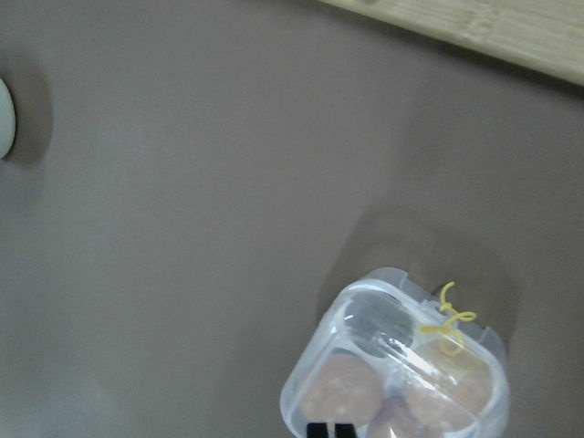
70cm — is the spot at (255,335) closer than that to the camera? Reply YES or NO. YES
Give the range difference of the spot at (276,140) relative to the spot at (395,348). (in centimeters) Subtracting the depth of the spot at (395,348) from that of the spot at (276,140) gives 4.6cm.
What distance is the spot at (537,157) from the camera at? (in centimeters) Relative to the camera, the spot at (537,157) sits at a depth of 21.6cm.
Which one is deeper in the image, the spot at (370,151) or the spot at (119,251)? Ranking the spot at (119,251) and the spot at (370,151) by depth, the farther comes out as the spot at (119,251).
